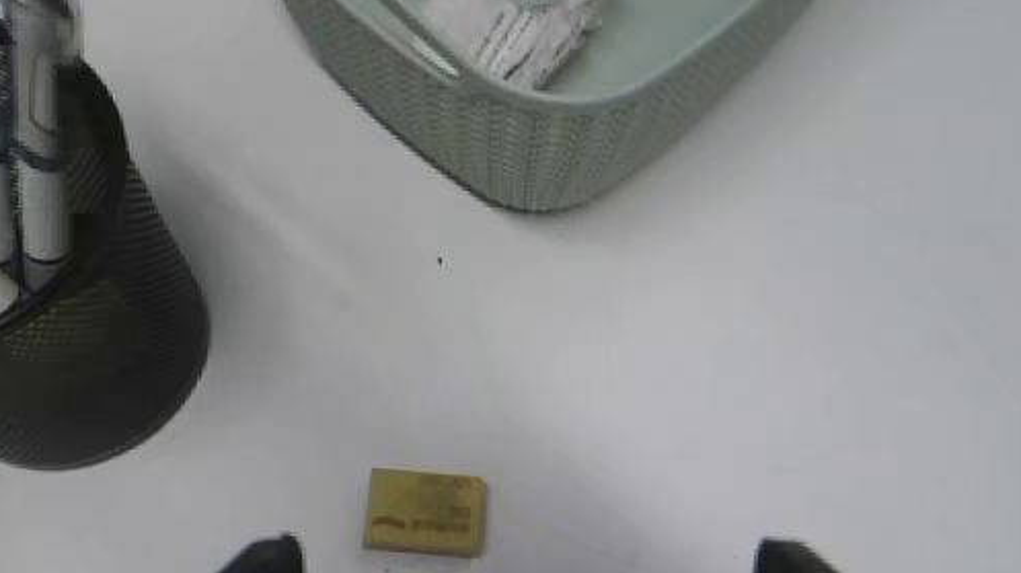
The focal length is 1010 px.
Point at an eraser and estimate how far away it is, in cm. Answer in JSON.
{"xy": [426, 512], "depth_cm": 28.4}
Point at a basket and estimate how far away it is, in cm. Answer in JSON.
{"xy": [545, 132], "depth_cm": 25.5}
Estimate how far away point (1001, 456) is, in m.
0.314
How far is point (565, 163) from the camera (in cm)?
27.5
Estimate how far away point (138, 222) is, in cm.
23.3
